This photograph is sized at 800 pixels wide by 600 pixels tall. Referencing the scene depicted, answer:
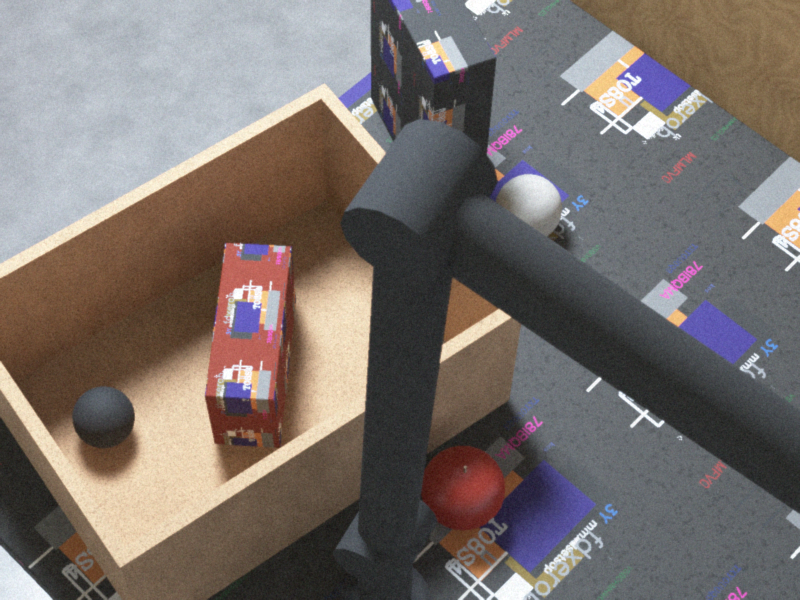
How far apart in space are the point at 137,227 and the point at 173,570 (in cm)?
32.3

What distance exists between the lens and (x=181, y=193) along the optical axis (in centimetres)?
143.9

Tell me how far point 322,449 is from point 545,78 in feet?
1.89

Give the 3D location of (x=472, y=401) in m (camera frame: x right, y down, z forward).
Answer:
(0.066, 0.093, 1.441)

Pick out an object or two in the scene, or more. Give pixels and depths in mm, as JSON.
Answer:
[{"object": "box", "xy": [431, 66], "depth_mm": 1431}]

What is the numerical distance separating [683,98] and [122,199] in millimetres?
628

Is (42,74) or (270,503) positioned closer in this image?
(270,503)

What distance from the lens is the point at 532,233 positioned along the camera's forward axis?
81.2 centimetres

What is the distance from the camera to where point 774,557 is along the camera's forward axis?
1421 mm

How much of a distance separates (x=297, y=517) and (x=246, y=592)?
0.08 m

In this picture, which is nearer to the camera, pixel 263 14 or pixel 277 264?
pixel 277 264

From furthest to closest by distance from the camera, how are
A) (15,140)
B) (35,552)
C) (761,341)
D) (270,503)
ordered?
(15,140) > (761,341) > (35,552) > (270,503)

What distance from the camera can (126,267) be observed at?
4.833 ft

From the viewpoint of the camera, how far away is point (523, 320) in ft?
2.67

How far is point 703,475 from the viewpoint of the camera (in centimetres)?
146.1

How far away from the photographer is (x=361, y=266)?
1569 millimetres

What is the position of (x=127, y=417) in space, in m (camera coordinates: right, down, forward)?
(-0.248, 0.107, 1.436)

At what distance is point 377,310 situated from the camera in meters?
0.90
